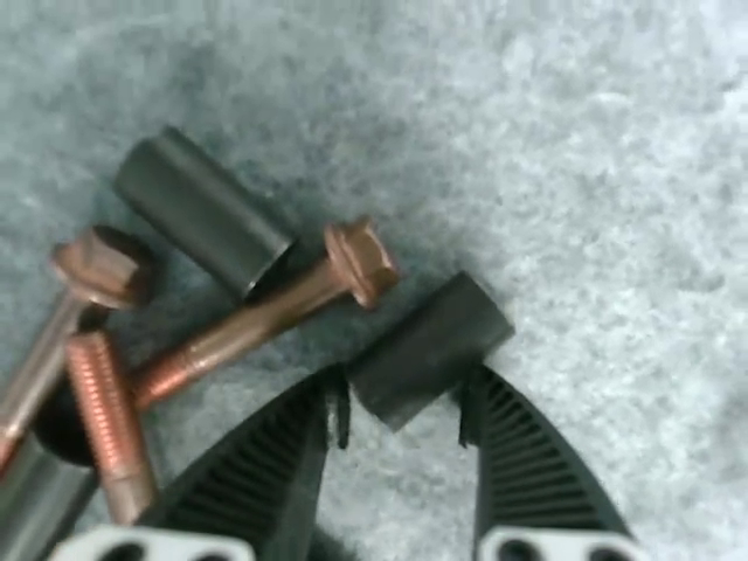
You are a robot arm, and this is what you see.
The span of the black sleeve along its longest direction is 3.5 centimetres.
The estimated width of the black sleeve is 1.9 centimetres.
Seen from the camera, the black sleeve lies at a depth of 11.0 centimetres.
